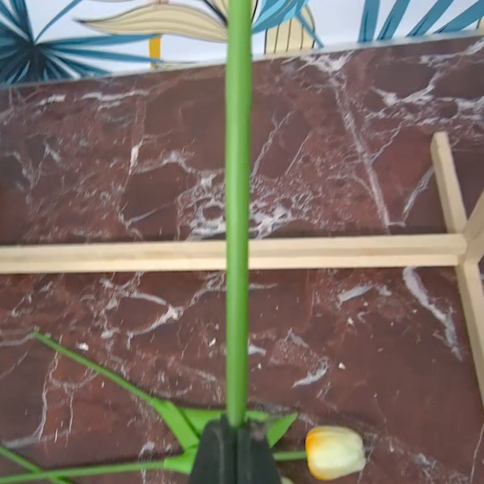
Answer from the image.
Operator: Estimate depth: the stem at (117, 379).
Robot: approximately 40.5 centimetres
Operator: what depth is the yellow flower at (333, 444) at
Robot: approximately 30.8 centimetres
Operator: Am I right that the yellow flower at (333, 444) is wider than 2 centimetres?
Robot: yes
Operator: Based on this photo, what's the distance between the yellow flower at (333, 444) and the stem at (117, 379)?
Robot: approximately 21.4 centimetres
